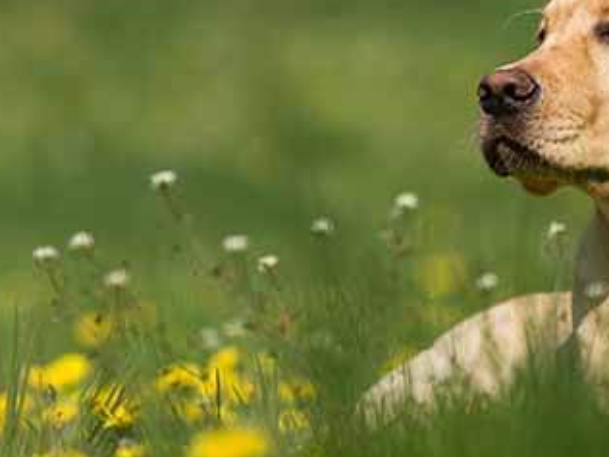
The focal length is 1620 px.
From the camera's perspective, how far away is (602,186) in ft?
10.9

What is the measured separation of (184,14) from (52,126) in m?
5.47

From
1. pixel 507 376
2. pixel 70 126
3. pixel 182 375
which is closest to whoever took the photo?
pixel 507 376

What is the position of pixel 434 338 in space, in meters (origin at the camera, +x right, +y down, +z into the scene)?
(0.29, 0.24, 3.55)

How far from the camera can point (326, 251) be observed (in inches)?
122

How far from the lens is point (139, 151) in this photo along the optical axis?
10.6m

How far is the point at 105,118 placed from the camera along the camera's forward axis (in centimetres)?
1210

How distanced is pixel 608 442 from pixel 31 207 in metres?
7.13

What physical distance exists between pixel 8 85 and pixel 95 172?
4.19 meters

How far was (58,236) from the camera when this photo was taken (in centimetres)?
823

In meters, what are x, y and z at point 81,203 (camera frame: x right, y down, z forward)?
(-1.19, -0.13, 8.69)

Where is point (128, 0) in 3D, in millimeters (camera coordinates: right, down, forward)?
(-1915, -2472, 17637)

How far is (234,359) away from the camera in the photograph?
10.9ft

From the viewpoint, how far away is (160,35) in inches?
617

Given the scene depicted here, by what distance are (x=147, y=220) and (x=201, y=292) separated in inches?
114

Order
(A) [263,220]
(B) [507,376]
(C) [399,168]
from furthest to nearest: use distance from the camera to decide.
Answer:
(C) [399,168] → (A) [263,220] → (B) [507,376]

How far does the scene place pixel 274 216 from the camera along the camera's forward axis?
6554 mm

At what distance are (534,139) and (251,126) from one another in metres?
8.59

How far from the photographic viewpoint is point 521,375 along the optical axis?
234cm

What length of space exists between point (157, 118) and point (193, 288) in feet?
22.2

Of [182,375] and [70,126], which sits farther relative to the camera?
[70,126]

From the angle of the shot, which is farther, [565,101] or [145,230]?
[145,230]

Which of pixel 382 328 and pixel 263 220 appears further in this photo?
pixel 263 220
